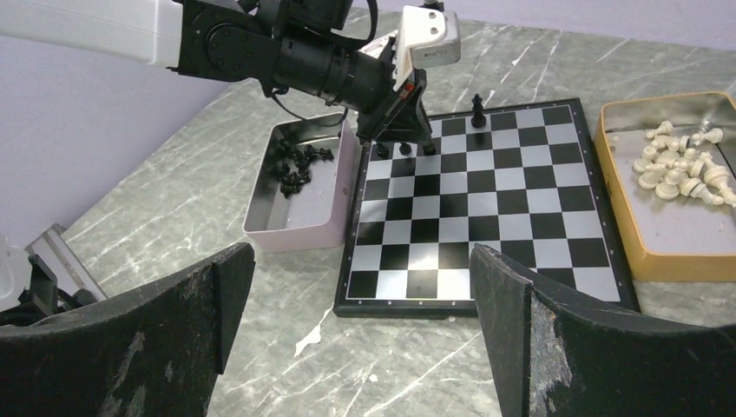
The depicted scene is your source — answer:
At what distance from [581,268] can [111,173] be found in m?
0.756

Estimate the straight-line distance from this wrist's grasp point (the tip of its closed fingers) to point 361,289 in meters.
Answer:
0.258

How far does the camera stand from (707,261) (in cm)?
30.3

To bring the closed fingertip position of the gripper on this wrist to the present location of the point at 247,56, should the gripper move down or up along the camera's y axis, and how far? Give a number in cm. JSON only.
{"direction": "up", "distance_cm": 14.3}

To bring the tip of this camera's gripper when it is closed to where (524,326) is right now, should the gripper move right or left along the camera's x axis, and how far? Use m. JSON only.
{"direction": "right", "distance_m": 0.044}

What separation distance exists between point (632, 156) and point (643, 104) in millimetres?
58

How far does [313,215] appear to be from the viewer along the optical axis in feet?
1.633

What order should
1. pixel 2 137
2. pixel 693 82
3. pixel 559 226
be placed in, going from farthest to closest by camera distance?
pixel 2 137 > pixel 693 82 > pixel 559 226

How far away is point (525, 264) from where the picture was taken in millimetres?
366

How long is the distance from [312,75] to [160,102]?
0.492 m

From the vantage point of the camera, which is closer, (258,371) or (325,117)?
(258,371)

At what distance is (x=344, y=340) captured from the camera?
389 mm

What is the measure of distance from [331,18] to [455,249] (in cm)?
25.2

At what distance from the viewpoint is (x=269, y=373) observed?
0.389 metres

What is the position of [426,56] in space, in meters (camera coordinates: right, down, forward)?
(0.044, -0.128, 0.319)

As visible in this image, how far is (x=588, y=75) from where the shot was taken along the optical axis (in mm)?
513

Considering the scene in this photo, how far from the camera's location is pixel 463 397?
0.329m

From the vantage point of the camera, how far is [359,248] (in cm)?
43.0

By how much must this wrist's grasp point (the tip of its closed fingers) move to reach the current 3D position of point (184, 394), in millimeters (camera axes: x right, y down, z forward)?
(-44, 30, -52)

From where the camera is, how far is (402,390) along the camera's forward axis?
346 mm

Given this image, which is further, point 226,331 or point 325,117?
point 325,117

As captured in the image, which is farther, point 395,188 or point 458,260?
point 395,188

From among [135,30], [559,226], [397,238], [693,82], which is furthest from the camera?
[693,82]

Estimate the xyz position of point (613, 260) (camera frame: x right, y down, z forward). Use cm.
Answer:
(22.1, 5.0, 34.7)

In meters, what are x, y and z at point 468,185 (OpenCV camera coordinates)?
(0.109, -0.025, 0.438)

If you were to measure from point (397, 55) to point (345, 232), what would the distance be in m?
0.210

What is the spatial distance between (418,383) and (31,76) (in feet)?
2.229
